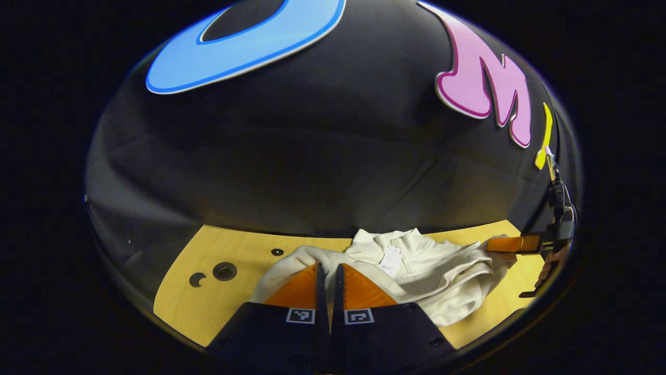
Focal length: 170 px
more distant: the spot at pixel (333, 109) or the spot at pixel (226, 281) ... The spot at pixel (226, 281)
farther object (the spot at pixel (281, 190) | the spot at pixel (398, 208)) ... The spot at pixel (398, 208)
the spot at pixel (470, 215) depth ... 334 mm
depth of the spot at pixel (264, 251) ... 311 mm
